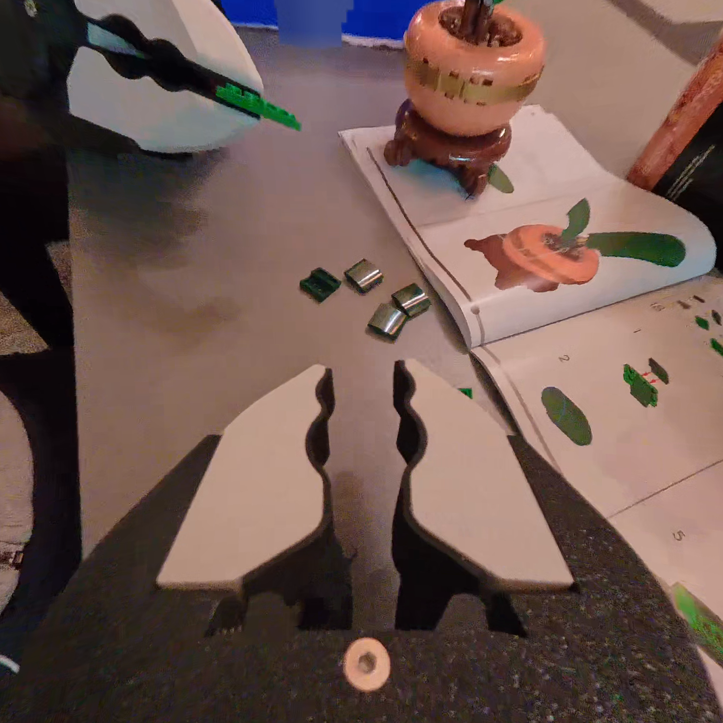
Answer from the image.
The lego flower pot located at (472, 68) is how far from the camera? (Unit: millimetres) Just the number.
217

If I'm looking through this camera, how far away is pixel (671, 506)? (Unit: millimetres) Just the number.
166

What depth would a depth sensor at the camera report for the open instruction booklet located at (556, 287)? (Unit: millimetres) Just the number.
216

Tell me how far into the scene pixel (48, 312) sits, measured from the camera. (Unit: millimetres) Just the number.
412

